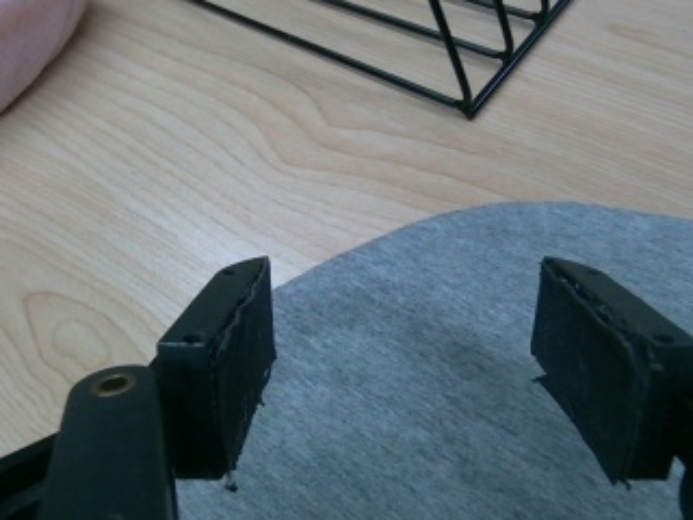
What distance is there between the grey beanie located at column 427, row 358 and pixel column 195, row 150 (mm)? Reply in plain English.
As the crow flies, the grey beanie located at column 427, row 358 to pixel column 195, row 150 is 127 mm.
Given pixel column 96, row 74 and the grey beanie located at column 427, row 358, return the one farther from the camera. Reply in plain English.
In this photo, of pixel column 96, row 74 and the grey beanie located at column 427, row 358, the more distant one is pixel column 96, row 74.
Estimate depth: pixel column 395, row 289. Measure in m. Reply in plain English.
Pixel column 395, row 289 appears at a camera distance of 0.143 m.
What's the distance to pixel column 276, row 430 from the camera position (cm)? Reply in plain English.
Pixel column 276, row 430 appears at a camera distance of 12.9 cm.
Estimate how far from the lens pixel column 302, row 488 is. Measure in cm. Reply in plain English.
Seen from the camera, pixel column 302, row 488 lies at a depth of 12.2 cm.
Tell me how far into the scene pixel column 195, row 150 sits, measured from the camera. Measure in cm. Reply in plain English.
The depth of pixel column 195, row 150 is 19.3 cm.
